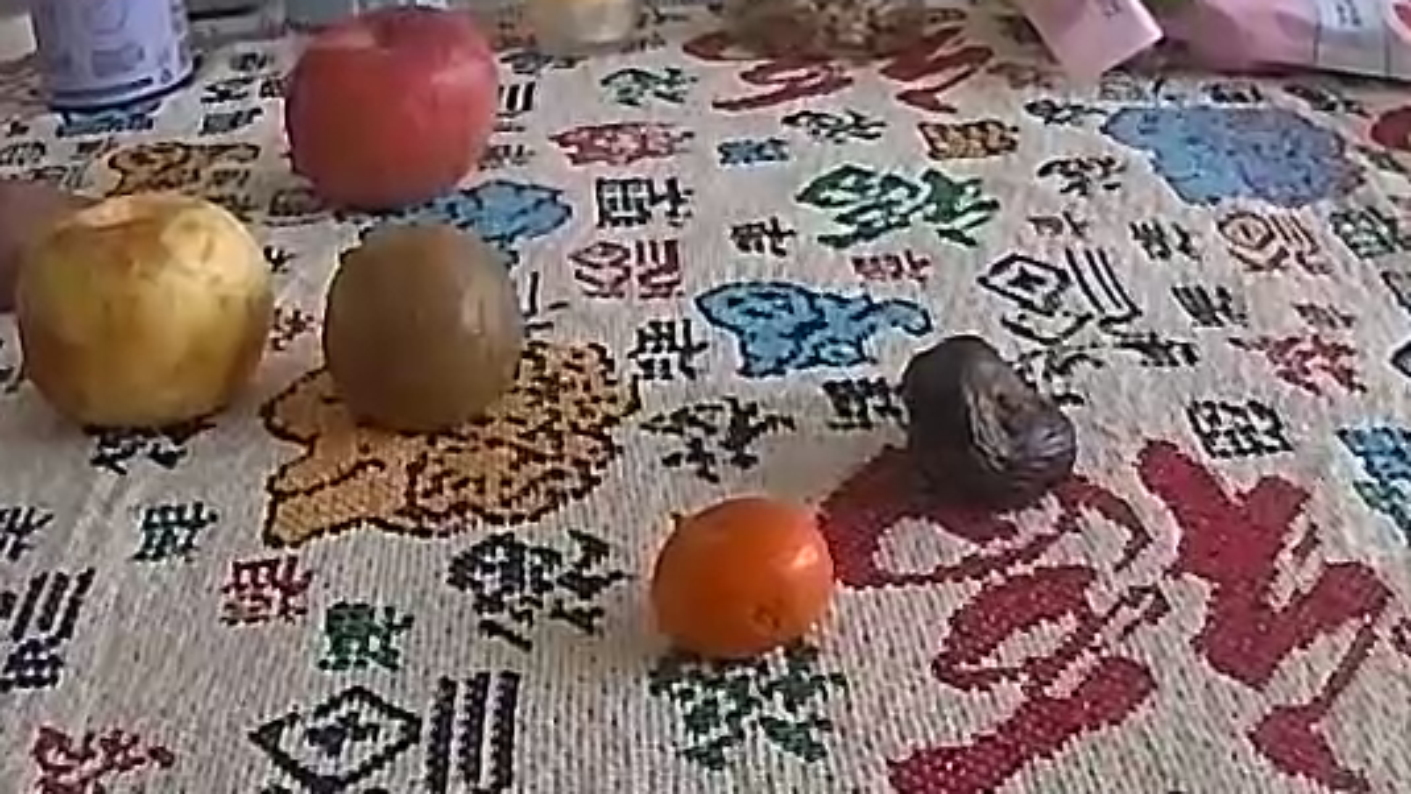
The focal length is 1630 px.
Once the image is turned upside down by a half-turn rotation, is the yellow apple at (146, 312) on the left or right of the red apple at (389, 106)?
Right
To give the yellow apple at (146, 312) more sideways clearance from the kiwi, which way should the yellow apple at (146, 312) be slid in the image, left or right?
Left
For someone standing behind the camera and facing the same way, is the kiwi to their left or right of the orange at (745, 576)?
Left
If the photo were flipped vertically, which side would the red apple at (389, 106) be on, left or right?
Left
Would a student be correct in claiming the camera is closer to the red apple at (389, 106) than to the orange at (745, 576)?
No
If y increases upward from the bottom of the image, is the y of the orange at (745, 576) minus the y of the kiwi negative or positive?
Negative
